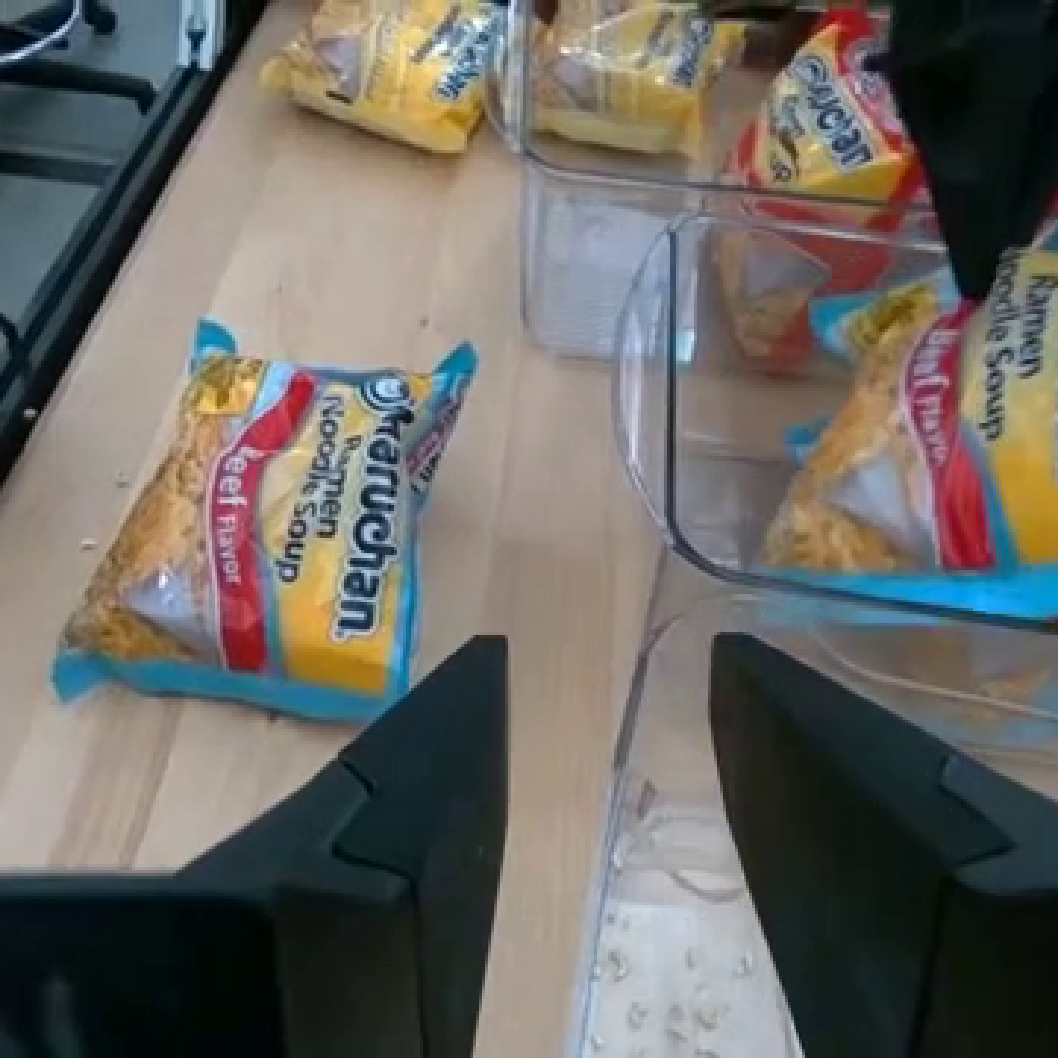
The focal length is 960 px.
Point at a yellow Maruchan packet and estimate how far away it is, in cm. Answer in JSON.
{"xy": [254, 589], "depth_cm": 29.7}
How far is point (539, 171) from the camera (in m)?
0.345
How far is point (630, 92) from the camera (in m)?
0.519
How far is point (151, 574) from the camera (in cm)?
30.1
